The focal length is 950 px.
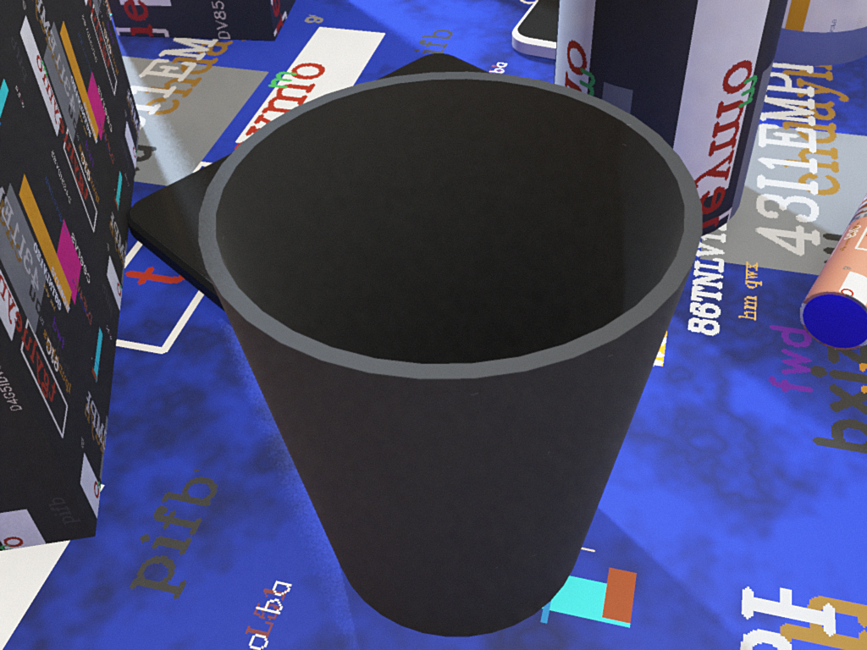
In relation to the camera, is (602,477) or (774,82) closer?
(602,477)

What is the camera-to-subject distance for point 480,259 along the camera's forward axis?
0.737 ft

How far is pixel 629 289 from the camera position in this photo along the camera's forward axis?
0.194 m

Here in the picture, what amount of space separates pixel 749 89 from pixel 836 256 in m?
0.056

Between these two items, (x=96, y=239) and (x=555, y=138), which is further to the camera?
(x=96, y=239)

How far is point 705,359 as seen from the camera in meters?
0.278

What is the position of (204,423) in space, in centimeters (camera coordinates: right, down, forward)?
(-6.4, 2.8, 26.6)

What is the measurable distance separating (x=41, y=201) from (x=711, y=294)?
195 mm

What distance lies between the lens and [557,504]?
17.9 cm

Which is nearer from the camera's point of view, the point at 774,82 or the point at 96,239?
the point at 96,239

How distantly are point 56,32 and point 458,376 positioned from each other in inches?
7.61

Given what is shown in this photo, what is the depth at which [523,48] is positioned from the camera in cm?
40.7

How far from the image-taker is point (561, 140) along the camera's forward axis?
199 mm

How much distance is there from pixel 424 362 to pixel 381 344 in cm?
1.4

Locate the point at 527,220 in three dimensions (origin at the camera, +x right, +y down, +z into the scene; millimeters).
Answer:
(21, -24, 214)

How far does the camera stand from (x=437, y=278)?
9.00 inches

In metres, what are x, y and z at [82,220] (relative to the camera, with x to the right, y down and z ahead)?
(-0.099, -0.030, 0.270)

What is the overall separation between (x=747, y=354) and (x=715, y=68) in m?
0.082

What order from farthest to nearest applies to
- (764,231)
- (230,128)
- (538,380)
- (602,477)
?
(230,128), (764,231), (602,477), (538,380)

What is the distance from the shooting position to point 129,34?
1.421 ft

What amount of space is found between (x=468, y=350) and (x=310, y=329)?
0.047m

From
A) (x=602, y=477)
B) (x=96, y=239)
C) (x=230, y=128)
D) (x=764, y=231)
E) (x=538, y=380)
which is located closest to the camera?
(x=538, y=380)

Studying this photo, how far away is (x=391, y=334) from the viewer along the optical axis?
0.769 feet
